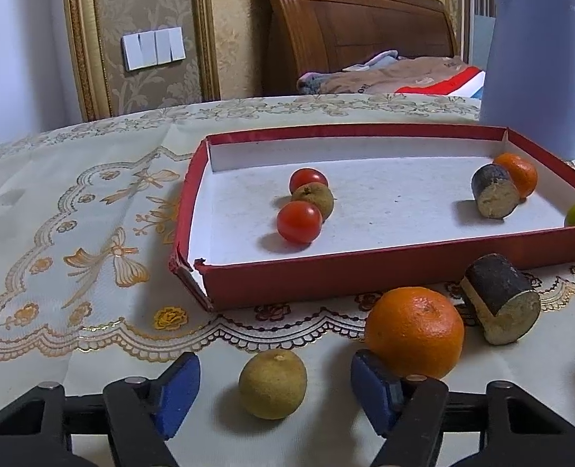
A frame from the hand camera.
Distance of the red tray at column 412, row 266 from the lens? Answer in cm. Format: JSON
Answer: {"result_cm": 19}
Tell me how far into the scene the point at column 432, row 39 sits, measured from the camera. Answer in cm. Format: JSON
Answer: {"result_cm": 206}
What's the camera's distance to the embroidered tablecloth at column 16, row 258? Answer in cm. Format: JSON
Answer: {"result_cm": 25}
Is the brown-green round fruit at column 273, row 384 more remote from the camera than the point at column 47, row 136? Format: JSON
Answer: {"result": false}
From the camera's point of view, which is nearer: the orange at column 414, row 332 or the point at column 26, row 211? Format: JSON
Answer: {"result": "orange at column 414, row 332"}
